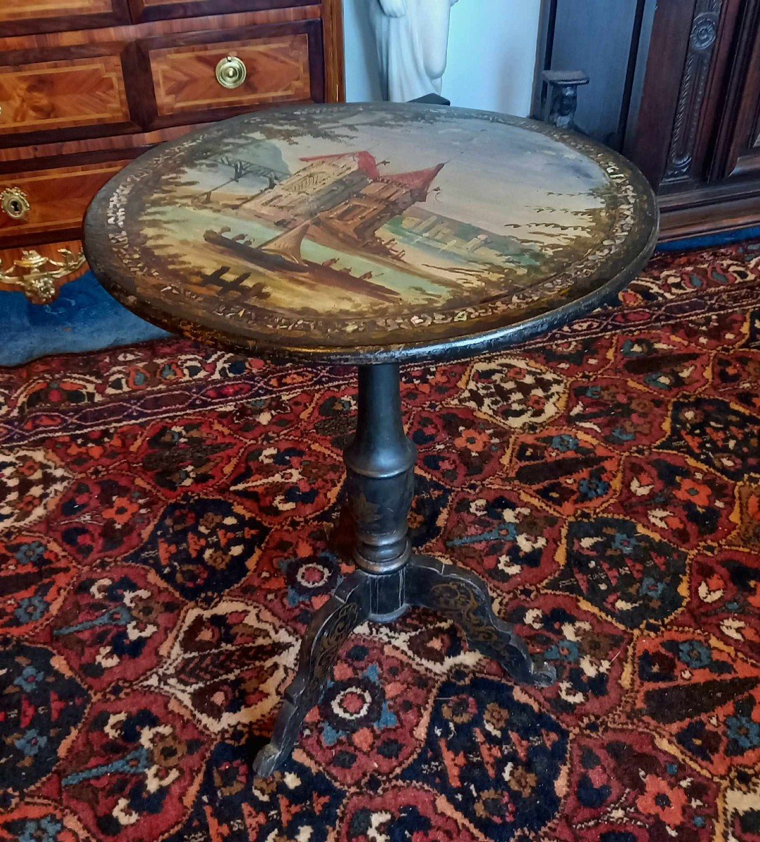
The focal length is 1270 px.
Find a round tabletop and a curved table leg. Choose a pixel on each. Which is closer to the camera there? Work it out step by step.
Round tabletop: pixel (370, 230), depth: about 140.4 cm
Curved table leg: pixel (314, 666), depth: about 155.5 cm
Comparison: 140.4 < 155.5
Closer: round tabletop
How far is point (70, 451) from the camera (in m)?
2.082
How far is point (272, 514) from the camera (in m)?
1.946
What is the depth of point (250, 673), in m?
1.685
